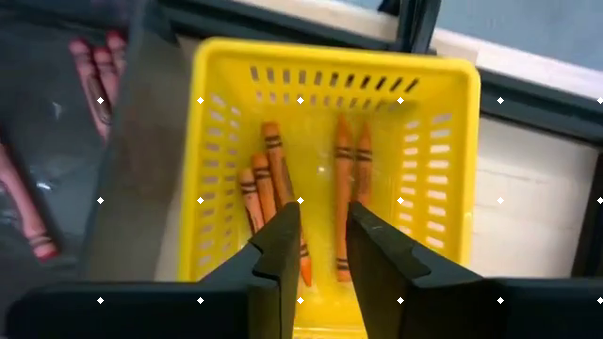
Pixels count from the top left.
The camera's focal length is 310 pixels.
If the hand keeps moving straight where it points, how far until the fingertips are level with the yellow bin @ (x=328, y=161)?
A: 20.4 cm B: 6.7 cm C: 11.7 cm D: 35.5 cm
B
